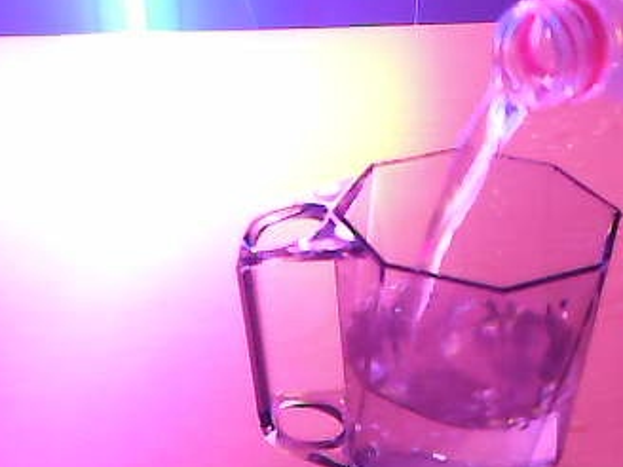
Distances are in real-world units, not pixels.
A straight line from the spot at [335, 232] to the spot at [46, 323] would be 18.9 centimetres long.
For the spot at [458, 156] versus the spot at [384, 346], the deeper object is the spot at [458, 156].
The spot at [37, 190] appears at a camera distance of 48.0 centimetres.
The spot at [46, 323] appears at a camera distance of 37.6 centimetres.
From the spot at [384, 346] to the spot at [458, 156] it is 7.4 centimetres.
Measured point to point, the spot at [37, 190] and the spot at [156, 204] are 6.7 centimetres apart.
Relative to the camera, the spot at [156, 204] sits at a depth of 46.8 centimetres.
